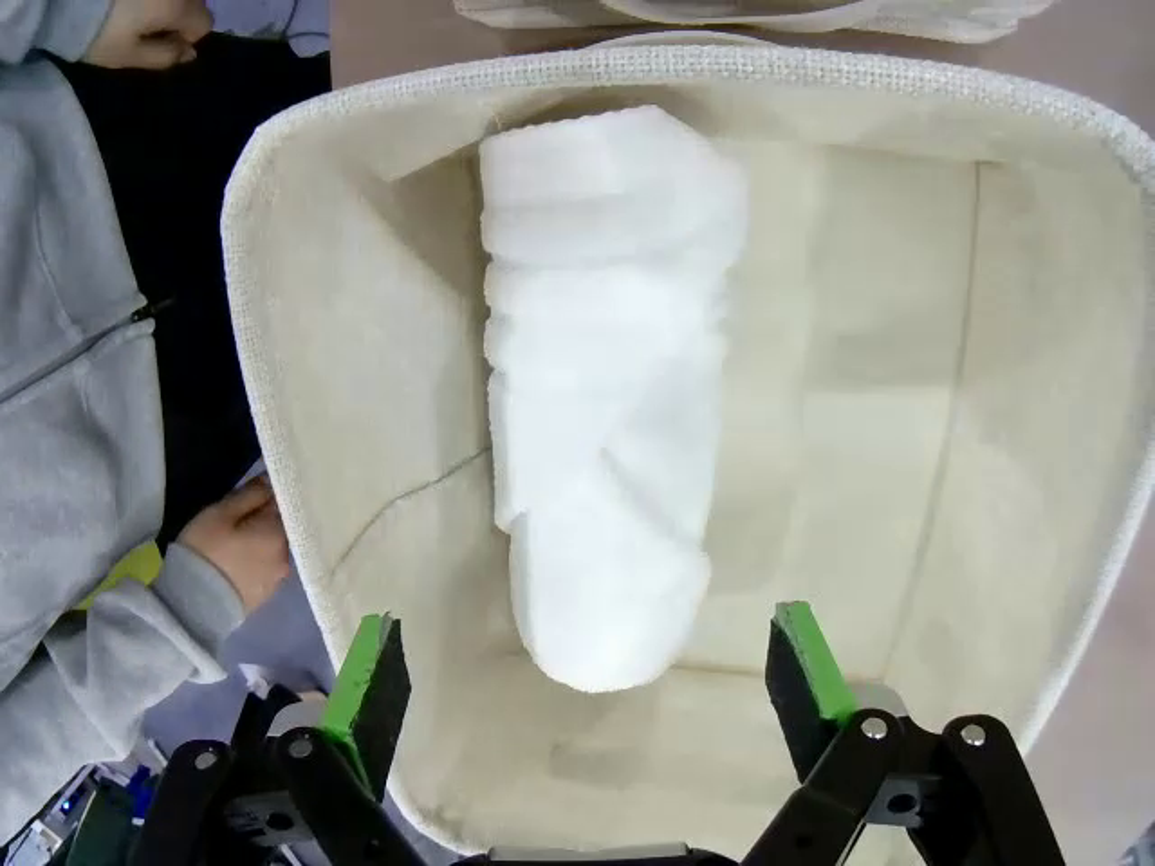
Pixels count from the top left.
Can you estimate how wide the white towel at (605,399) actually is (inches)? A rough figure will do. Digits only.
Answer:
3
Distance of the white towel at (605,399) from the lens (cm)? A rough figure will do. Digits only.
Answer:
20
